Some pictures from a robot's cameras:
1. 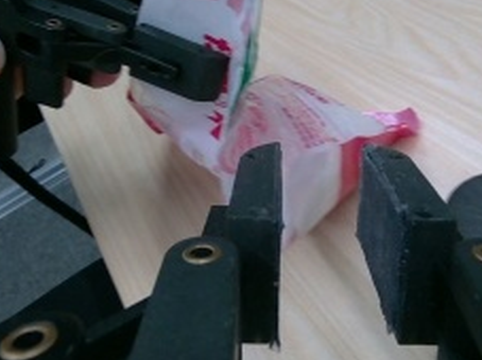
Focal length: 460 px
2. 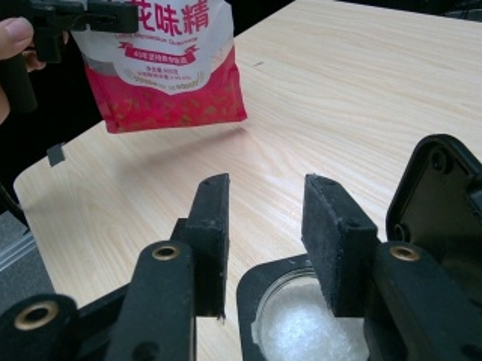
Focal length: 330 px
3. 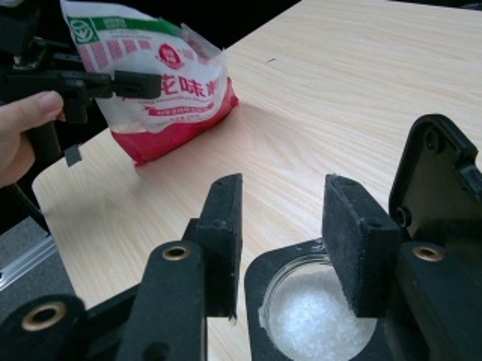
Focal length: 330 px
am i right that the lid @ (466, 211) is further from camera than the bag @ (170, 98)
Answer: No.
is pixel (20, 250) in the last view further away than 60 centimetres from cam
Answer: Yes.
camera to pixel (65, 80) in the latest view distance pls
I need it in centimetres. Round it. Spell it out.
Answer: Twenty-seven centimetres.
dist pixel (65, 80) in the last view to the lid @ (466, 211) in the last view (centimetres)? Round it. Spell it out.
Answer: Twenty-eight centimetres.
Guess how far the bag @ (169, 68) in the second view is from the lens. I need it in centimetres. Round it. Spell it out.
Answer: Thirty-one centimetres.
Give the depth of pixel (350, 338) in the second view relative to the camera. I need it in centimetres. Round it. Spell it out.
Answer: Sixteen centimetres.
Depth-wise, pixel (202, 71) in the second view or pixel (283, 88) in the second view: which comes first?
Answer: Pixel (202, 71) in the second view.
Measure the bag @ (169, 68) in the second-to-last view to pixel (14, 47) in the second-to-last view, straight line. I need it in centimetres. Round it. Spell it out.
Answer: Twelve centimetres.
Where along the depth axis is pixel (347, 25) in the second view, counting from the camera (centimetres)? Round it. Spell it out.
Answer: Fifty-one centimetres.
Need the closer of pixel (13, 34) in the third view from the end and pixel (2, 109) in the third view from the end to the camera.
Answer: Pixel (13, 34) in the third view from the end.
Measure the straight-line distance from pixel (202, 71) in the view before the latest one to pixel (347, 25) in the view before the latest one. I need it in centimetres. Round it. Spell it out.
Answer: Thirty-one centimetres.
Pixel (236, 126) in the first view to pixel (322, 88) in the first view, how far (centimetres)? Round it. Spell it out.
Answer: Twelve centimetres.
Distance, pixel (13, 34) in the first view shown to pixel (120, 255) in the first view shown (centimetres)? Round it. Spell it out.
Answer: Fourteen centimetres.
